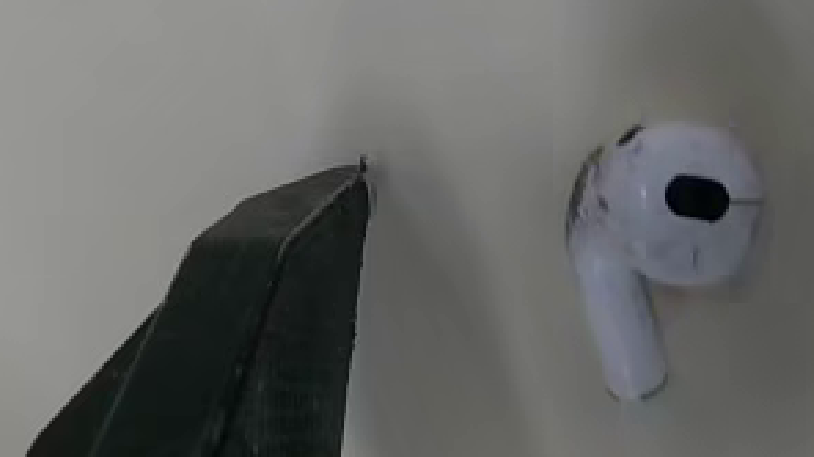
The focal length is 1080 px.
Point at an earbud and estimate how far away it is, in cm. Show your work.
Position in the image: (658, 218)
Edges: (588, 325), (722, 129)
Size in the image = sqrt((722 - 588)^2 + (325 - 129)^2) = 237 px
Real size: about 2.3 cm
Distance = focal length * real size / size in the image = 1080 * 2.3 / 237 = 10.5 cm
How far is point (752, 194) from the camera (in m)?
0.10
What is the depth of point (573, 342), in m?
0.11
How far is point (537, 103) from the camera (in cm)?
10.0
